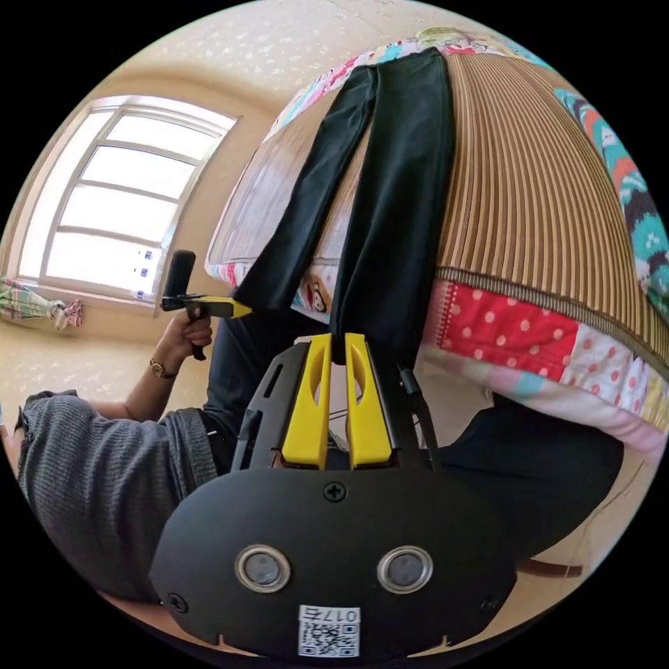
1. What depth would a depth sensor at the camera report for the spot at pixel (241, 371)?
415 millimeters.
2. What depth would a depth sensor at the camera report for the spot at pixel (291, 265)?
273 millimeters.
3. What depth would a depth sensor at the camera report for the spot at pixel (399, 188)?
147 millimeters.
